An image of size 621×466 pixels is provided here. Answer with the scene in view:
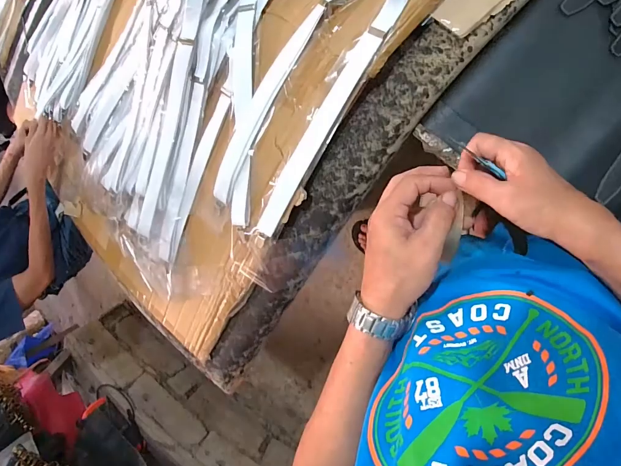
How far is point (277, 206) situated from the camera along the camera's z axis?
0.532m

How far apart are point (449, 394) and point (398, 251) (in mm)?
124

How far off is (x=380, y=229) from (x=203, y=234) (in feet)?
1.257

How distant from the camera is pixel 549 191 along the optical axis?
0.256 metres

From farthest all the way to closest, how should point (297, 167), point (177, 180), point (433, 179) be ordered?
1. point (177, 180)
2. point (297, 167)
3. point (433, 179)

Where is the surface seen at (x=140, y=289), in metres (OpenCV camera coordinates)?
(-0.349, 0.101, 0.698)

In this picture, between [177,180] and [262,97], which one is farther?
[177,180]

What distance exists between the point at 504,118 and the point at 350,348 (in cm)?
36.9

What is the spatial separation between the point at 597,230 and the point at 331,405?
284 mm

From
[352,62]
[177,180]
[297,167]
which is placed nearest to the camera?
[352,62]

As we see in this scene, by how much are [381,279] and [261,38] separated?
0.398 meters

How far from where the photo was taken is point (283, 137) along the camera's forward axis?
52.3cm

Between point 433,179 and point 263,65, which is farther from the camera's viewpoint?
point 263,65

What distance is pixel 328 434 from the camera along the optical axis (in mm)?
320

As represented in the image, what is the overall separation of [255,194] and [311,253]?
4.87 inches

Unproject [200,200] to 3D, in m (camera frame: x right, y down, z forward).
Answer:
(-0.183, -0.053, 0.598)

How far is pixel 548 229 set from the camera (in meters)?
0.259

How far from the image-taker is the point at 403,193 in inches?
12.51

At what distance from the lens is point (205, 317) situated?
0.651 metres

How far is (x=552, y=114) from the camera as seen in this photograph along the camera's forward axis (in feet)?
1.386

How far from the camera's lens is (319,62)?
0.477 meters

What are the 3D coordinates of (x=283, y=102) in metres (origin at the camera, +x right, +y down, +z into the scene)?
(-0.046, -0.180, 0.508)
